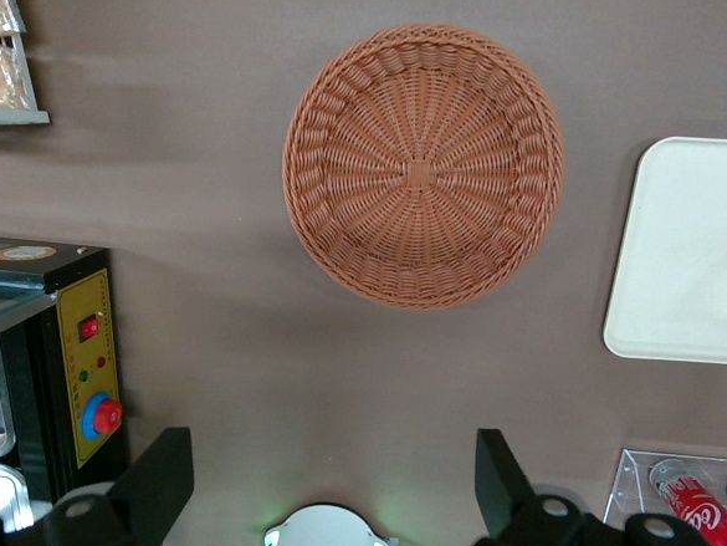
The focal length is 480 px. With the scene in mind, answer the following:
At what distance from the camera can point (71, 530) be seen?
0.10 meters

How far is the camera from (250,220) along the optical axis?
593 millimetres

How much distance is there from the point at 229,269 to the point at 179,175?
0.13 meters

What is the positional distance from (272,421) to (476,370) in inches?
11.43

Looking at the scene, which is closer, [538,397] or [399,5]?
[399,5]

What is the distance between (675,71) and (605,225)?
17.4 centimetres

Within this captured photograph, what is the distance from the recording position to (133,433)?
2.289ft

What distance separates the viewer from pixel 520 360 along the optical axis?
61.6cm

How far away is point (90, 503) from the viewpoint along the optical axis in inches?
4.20

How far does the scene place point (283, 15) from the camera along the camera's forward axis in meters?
0.53

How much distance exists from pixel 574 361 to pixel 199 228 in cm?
50.4

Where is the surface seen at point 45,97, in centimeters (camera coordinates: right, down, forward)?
(-37.2, -20.5, 57.2)

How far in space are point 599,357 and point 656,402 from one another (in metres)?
0.10

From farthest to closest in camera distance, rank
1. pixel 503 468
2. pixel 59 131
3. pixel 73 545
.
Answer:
pixel 59 131, pixel 503 468, pixel 73 545

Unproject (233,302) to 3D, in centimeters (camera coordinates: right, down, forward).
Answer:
(-16.9, 3.9, 62.7)

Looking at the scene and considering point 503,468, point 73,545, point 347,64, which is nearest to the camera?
point 73,545

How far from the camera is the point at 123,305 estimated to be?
64.0 centimetres

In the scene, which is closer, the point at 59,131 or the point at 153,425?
the point at 59,131

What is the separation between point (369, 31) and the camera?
1.712 feet

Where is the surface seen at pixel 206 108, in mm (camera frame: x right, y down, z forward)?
(-180, -189, 560)

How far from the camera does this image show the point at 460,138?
532 millimetres

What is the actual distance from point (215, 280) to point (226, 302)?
32 millimetres
